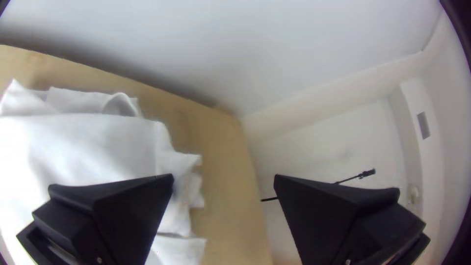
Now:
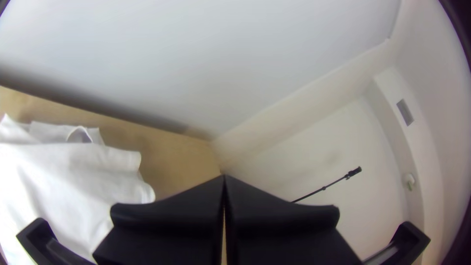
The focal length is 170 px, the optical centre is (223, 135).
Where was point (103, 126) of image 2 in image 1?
[140, 95]
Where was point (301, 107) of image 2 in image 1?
[329, 99]
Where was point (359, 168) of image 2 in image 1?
[373, 170]
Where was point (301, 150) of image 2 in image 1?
[319, 141]
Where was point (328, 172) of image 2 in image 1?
[341, 167]
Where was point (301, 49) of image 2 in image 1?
[345, 43]
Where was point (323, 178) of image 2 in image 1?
[337, 172]
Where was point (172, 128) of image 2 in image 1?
[203, 101]
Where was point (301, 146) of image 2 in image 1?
[319, 137]
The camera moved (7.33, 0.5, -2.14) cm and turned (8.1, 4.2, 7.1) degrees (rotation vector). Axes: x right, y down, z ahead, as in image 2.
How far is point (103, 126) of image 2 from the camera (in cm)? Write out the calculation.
In image 1: (140, 95)
Lens distortion: too large to triangulate
Depth ~ 28.8 cm
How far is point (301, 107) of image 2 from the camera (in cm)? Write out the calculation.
In image 1: (329, 99)
Lens distortion: too large to triangulate
Depth ~ 101.8 cm
